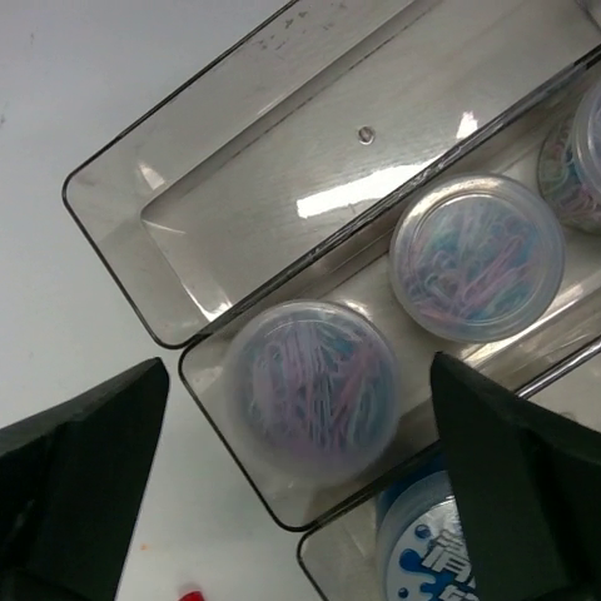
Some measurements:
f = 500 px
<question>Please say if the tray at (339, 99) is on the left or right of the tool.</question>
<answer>Right</answer>
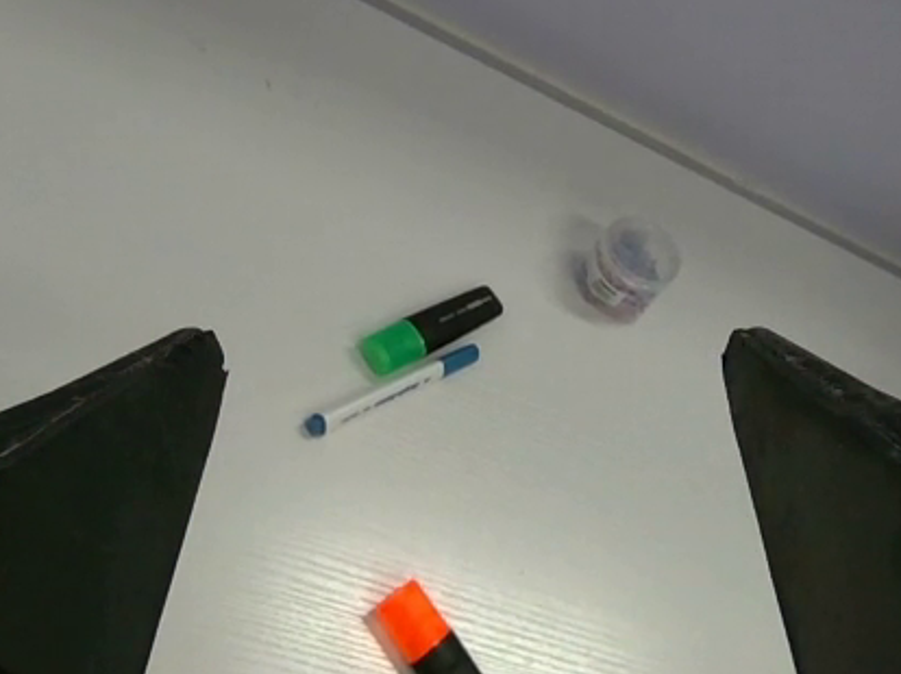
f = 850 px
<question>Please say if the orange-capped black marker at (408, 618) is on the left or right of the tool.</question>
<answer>Left</answer>
